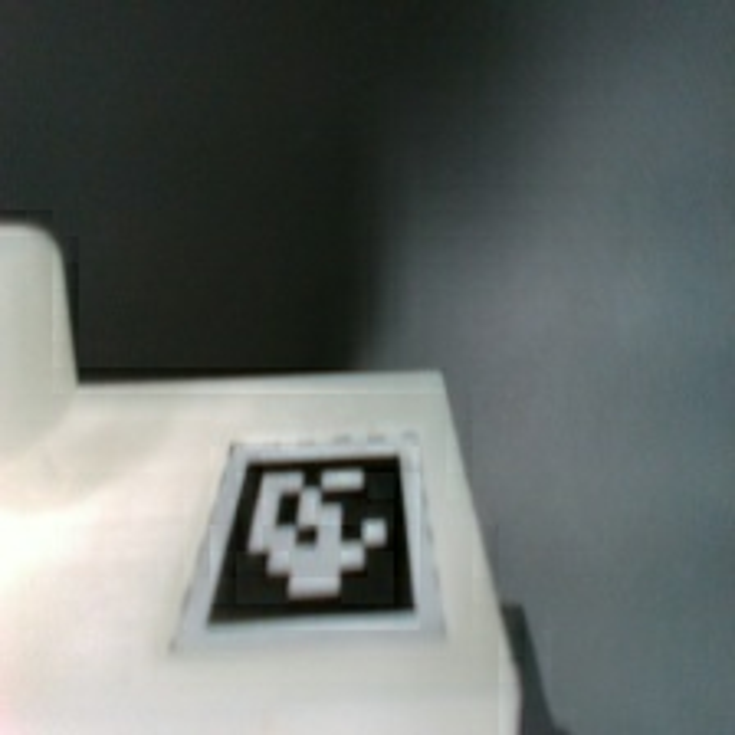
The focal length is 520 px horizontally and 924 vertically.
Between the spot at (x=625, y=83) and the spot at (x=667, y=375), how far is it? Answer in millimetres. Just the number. 40
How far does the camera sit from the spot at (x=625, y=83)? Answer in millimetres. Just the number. 102
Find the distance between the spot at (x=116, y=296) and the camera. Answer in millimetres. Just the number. 98
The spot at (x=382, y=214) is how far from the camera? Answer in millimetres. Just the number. 102
